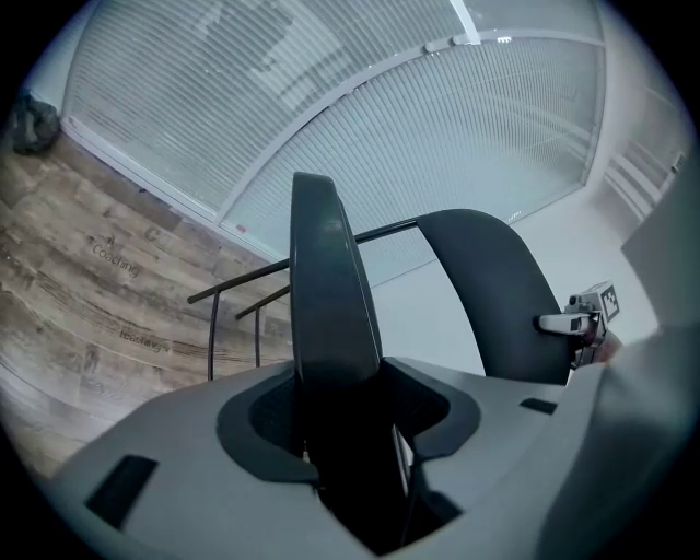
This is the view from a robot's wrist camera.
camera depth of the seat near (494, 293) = 22.8 centimetres.
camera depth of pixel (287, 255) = 90.5 centimetres.
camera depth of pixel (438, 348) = 102.1 centimetres.
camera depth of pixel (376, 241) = 91.3 centimetres.
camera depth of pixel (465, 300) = 25.2 centimetres.
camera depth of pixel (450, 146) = 49.1 centimetres.
